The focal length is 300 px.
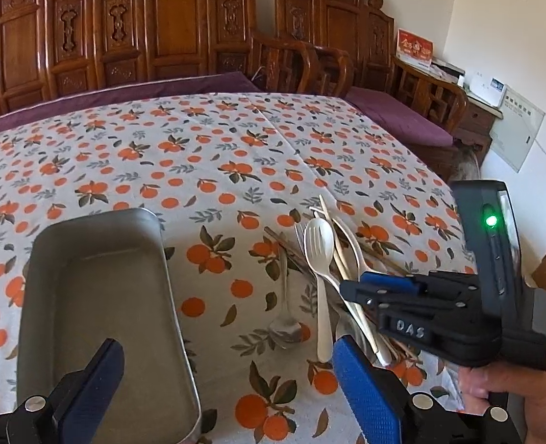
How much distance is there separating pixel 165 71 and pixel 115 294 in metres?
1.18

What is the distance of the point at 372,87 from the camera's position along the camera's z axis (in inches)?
58.70

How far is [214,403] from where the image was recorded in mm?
191

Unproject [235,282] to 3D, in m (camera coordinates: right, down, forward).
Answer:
(-0.035, 0.057, 0.279)

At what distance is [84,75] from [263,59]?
753 mm

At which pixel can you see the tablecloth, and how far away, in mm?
(210,162), 435 mm

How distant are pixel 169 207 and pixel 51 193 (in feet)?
0.60

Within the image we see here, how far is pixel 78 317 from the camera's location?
0.710 feet

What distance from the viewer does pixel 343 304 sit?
274mm

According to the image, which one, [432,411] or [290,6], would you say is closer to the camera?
[432,411]

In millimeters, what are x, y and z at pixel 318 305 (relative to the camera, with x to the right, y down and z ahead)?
(44, 76, 269)

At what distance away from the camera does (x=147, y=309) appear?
0.24m

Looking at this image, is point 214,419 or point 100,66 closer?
point 214,419

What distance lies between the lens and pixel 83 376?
0.07 m

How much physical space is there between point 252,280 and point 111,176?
258 mm

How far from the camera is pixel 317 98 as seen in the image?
0.77 metres

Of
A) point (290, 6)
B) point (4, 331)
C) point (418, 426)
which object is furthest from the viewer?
point (290, 6)

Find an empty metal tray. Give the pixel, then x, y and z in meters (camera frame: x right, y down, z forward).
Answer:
(102,319), at (-0.147, 0.082, 0.221)

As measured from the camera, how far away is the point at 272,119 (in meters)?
0.59
